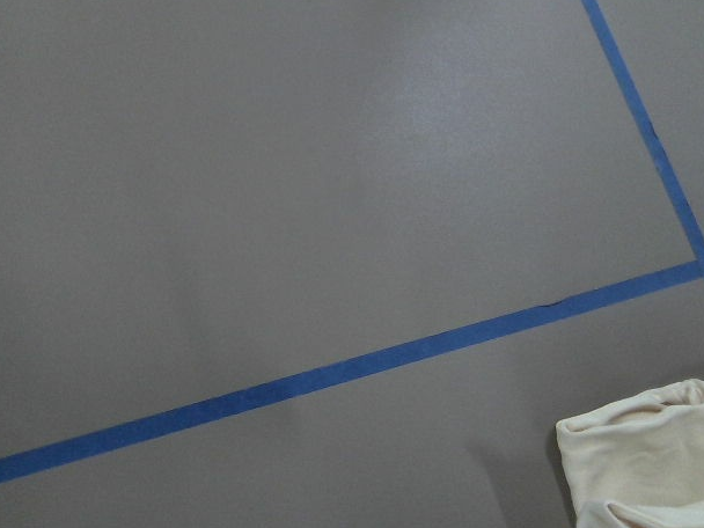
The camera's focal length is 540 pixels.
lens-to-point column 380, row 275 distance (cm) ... 27.1
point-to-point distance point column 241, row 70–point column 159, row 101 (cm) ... 4.6
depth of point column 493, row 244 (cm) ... 28.2
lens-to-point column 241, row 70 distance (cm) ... 29.1
